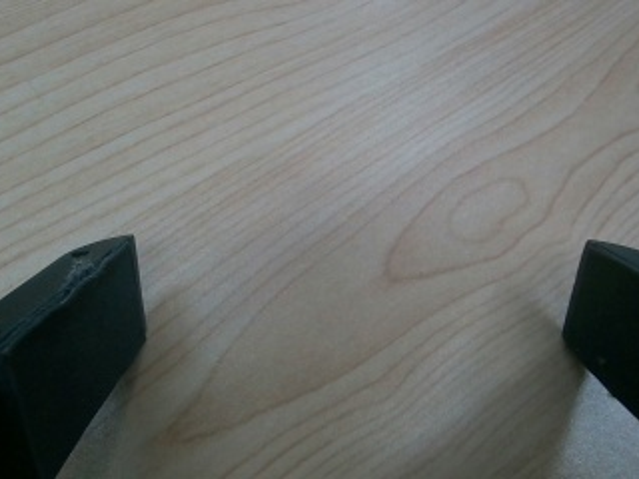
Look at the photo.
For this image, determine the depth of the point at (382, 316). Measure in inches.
3.8 inches
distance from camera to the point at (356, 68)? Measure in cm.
12.9 centimeters
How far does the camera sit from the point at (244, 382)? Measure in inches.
3.6 inches
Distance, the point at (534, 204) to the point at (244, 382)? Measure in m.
0.083 meters
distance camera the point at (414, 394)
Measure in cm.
9.1 centimeters
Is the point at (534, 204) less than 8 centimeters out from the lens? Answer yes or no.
no
